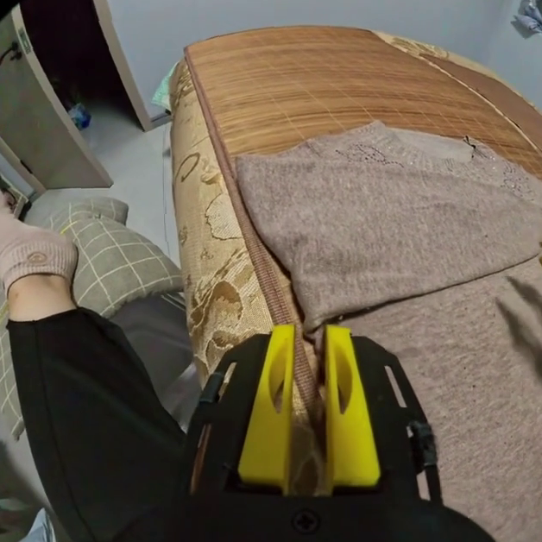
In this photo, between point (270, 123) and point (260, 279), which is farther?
point (270, 123)

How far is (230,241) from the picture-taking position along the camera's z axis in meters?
0.275

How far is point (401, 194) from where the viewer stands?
28.2 cm

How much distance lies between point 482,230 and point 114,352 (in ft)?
1.638

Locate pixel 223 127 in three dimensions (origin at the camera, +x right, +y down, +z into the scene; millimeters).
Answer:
(-84, -247, 388)

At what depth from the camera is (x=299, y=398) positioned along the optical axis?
0.183m

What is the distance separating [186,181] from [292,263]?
0.794 feet

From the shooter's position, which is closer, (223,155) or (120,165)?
(223,155)

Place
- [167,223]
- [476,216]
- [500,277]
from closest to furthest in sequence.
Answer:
1. [500,277]
2. [476,216]
3. [167,223]

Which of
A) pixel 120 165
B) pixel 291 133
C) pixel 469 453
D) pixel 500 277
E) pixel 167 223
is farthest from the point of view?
pixel 120 165

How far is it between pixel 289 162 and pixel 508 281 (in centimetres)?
32.8

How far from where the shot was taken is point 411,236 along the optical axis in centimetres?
25.1

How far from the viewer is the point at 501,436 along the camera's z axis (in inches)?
5.42

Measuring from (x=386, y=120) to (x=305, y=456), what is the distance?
53.3cm

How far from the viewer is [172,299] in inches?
17.35

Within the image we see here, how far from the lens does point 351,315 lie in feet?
0.705

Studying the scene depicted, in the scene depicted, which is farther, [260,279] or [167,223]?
[167,223]

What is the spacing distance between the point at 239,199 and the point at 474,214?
31.6 cm

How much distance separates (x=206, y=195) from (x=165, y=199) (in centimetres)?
111.1

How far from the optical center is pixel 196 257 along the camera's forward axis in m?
0.295

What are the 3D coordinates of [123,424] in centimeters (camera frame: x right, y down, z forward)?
(-14.4, 13.0, 17.5)

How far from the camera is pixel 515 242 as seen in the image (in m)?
0.245

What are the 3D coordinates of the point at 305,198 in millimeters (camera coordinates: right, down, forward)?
(38, -83, 275)
